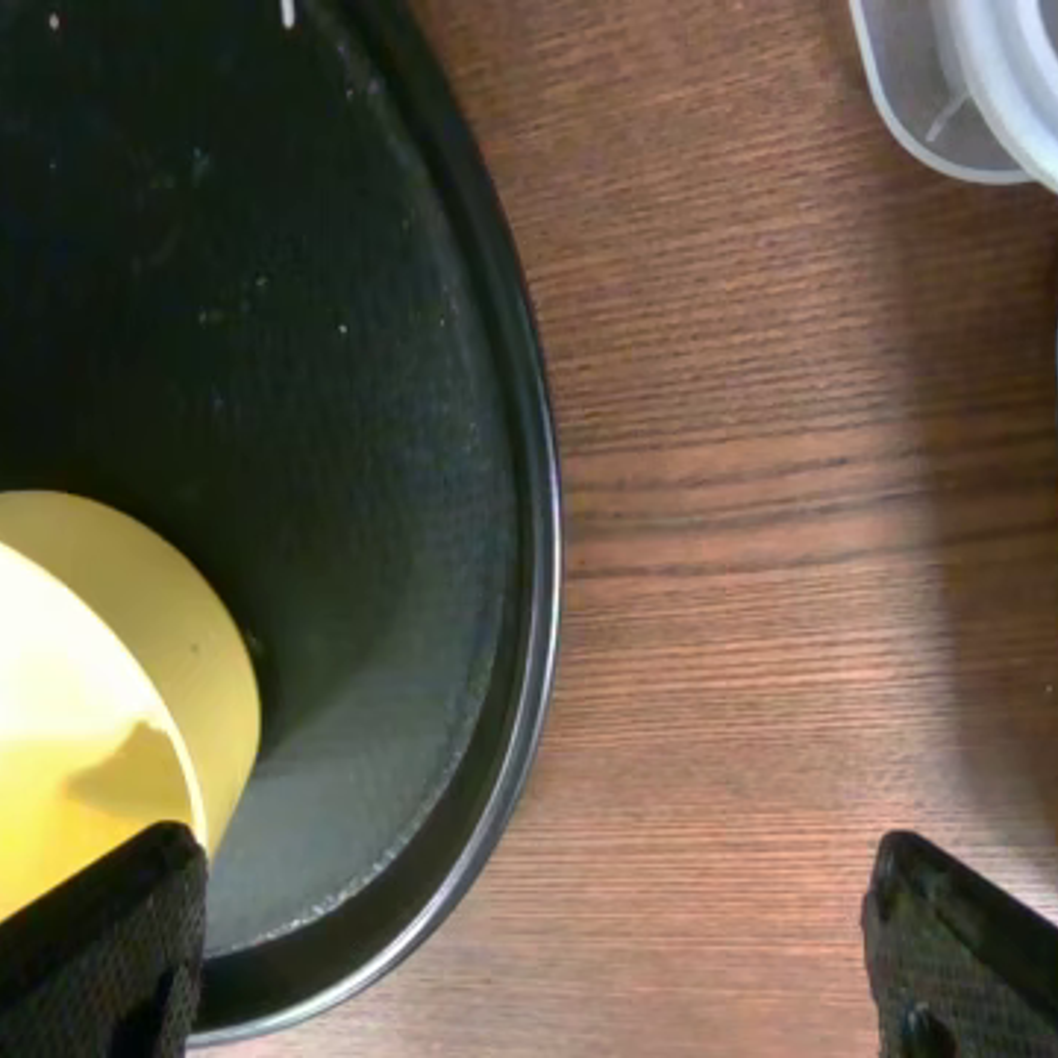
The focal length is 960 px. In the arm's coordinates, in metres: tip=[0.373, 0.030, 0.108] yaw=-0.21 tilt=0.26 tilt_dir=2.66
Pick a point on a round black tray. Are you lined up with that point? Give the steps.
Round black tray: pixel (116, 221)
Where the gripper would land: (669, 504)
Gap right in the picture ≈ -0.120 m
Gap up in the picture ≈ 0.055 m
Picture right, in the arm's axes = (cos(yaw), sin(yaw)) = (cos(-0.21), sin(-0.21)) = (0.978, -0.208)
Picture up, in the arm's axes = (-sin(yaw), cos(yaw)) = (0.208, 0.978)
Move = gap right × picture right + gap up × picture up = -0.120 × (0.978, -0.208) + 0.055 × (0.208, 0.978) = (-0.106, 0.079) m
New position = tip + move = (0.373, 0.030) + (-0.106, 0.079) = (0.267, 0.109) m
Distance to move = √((-0.106)² + 0.079²) = 0.132 m
Lined up (within 0.02 m)? 0.132 ≥ 0.02, so no
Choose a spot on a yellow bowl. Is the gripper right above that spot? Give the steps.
Yellow bowl: pixel (4, 630)
Where the gripper would land: (669, 504)
Gap right in the picture ≈ -0.164 m
Gap up in the picture ≈ -0.044 m
Picture right, in the arm's axes = (cos(yaw), sin(yaw)) = (cos(-0.21), sin(-0.21)) = (0.978, -0.208)
Picture up, in the arm's axes = (-sin(yaw), cos(yaw)) = (0.208, 0.978)
Move = gap right × picture right + gap up × picture up = -0.164 × (0.978, -0.208) + (-0.044) × (0.208, 0.978) = (-0.170, -0.009) m
New position = tip + move = (0.373, 0.030) + (-0.170, -0.009) = (0.203, 0.021) m
Distance to move = √((-0.170)² + (-0.009)²) = 0.170 m
Lined up (within 0.02 m)? 0.170 ≥ 0.02, so no
